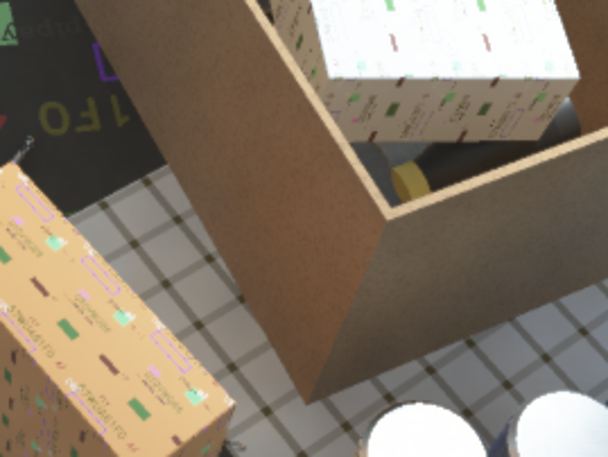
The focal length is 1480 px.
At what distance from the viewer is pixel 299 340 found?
3.015ft

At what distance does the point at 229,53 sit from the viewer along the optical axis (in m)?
0.868

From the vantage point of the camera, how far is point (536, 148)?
0.951 metres

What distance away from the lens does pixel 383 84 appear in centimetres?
86.1

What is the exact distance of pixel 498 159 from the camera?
3.096ft

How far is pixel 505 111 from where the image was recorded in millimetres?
911

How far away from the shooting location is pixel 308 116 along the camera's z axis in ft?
2.635
